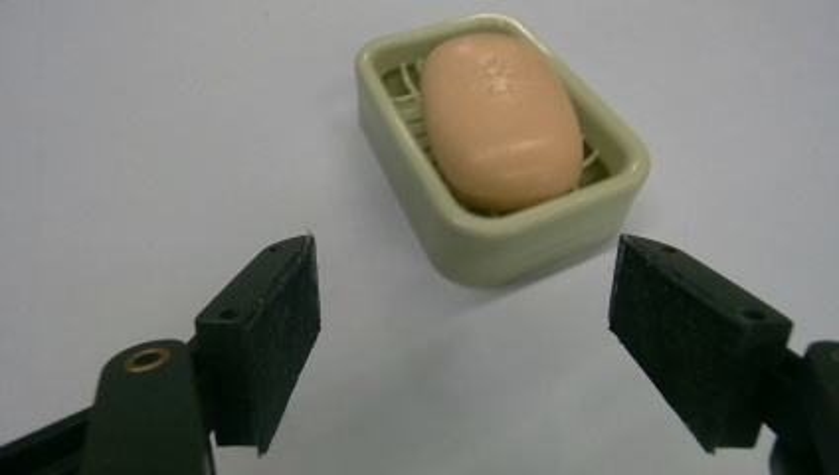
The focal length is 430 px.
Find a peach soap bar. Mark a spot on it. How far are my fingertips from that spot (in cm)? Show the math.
Where the fingertips would meet: at (456, 266), depth ≈ 11.4 cm
Peach soap bar: at (505, 137), depth ≈ 15.3 cm
Forward = object depth - fingertip depth = 15.3 - 11.4 = 3.9 cm
Right of the fingertips ≈ 2.1 cm
Down from the fingertips ≈ -4.3 cm
Total distance = √(forward² + right² + down²) = √(3.9² + 2.1² + (-4.3)²) = 6.2 cm
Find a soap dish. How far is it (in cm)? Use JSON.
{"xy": [485, 250], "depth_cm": 14.6}
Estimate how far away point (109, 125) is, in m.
0.217
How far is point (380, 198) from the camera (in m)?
0.188
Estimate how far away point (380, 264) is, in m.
0.169
